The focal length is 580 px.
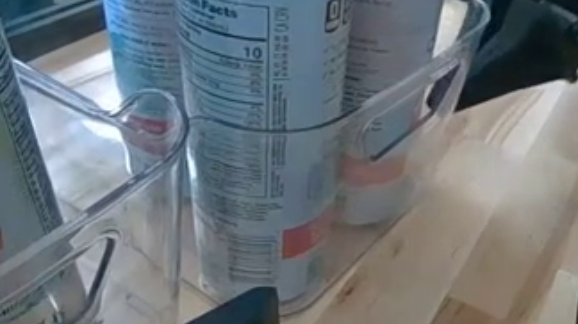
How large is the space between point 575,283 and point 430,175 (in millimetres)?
106

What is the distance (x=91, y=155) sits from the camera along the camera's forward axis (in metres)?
0.348

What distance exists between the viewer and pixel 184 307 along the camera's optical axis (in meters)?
0.261

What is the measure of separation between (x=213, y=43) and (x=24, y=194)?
7.0cm

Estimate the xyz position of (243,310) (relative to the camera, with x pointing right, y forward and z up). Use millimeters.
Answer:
(-7, 93, -24)

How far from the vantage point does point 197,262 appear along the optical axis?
282 millimetres

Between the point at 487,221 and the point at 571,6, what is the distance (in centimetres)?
12.0

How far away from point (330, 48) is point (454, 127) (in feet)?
0.712

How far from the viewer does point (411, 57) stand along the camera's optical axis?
9.23 inches

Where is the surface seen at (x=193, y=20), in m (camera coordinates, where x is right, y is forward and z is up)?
(-0.028, 0.186, 0.042)

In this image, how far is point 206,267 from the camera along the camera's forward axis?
25.5 cm

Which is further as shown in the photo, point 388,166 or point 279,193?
point 388,166

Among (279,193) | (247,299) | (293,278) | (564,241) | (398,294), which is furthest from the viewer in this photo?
(564,241)

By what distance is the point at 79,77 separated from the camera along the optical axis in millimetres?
419

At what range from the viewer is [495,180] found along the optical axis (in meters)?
0.338

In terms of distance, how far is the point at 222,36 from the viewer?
18.3cm

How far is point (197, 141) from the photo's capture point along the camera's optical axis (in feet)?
0.705

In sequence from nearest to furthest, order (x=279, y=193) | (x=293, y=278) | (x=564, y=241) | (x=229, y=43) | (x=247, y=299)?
(x=247, y=299), (x=229, y=43), (x=279, y=193), (x=293, y=278), (x=564, y=241)

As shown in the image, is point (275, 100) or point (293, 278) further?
point (293, 278)

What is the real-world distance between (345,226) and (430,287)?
0.189ft

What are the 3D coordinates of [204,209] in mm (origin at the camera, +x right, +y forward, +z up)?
(-32, 232, -19)

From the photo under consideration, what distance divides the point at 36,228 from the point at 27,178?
16 mm

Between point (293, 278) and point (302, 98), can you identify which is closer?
point (302, 98)
